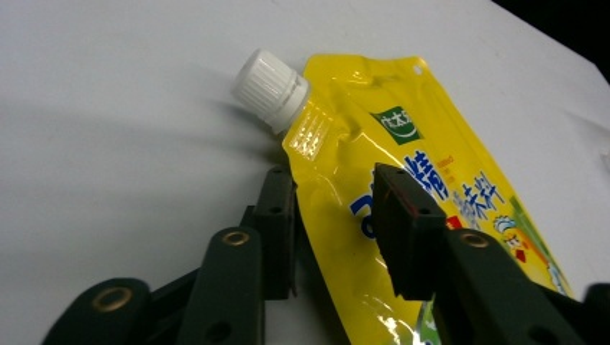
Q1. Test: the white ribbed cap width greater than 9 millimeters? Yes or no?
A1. yes

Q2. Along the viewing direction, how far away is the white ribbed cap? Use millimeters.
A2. That's 89 millimeters.

